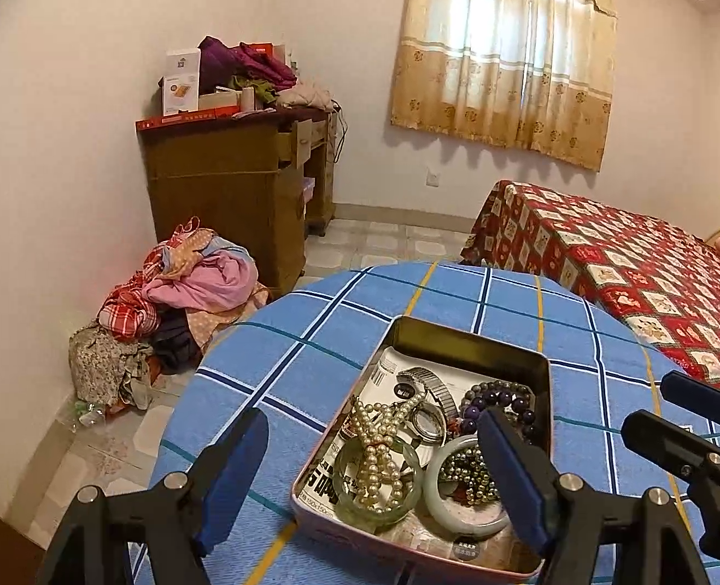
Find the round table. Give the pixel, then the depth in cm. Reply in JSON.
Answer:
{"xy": [312, 329], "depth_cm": 33.6}

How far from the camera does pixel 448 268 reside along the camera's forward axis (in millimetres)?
471

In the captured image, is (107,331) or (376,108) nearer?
(107,331)

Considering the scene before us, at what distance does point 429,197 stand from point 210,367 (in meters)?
2.172

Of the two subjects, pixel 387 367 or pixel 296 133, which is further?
pixel 296 133

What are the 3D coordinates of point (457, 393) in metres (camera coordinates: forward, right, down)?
(0.282, 0.087, 0.090)

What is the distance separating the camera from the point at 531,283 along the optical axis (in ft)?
1.478

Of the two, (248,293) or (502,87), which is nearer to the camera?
(248,293)

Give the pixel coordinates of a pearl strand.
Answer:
(376, 449)

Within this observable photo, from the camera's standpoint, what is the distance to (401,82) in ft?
5.844

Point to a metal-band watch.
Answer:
(429, 423)

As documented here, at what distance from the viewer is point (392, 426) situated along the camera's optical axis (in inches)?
8.51

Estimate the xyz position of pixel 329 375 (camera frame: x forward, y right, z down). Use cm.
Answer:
(28.7, -2.7, 7.2)

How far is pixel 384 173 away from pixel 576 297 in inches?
76.18

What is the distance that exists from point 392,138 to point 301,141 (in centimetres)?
110.5

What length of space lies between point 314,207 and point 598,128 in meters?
2.007

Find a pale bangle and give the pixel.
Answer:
(463, 487)

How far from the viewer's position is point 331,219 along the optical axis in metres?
2.340

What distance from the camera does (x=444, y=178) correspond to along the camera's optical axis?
214.4 centimetres

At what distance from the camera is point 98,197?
854 mm

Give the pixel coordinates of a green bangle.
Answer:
[378, 477]

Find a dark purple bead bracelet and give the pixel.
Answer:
[499,400]

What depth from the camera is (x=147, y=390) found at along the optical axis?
0.907 metres
